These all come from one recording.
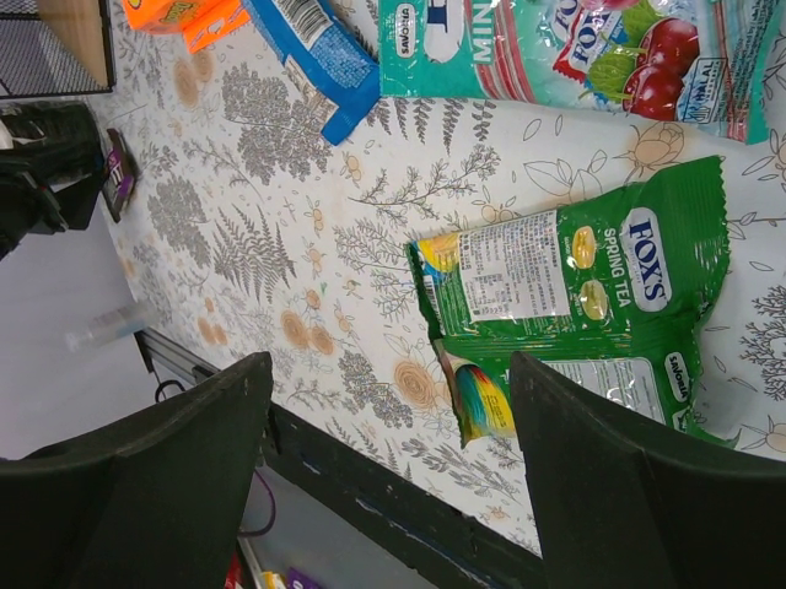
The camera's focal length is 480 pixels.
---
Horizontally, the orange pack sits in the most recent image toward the left.
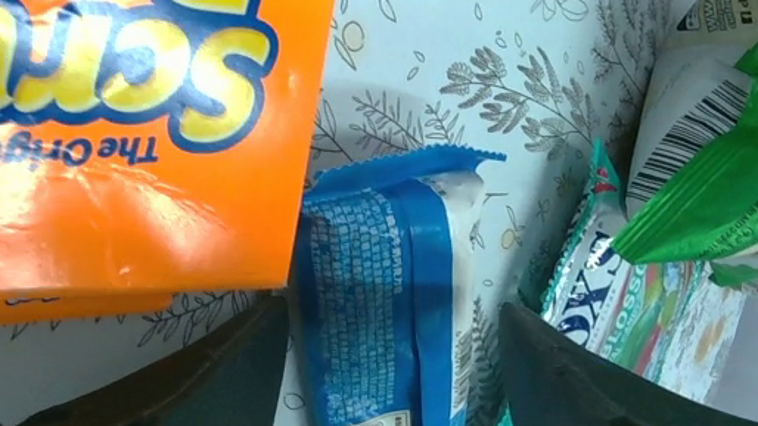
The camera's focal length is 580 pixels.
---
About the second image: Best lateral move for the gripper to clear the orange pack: right.
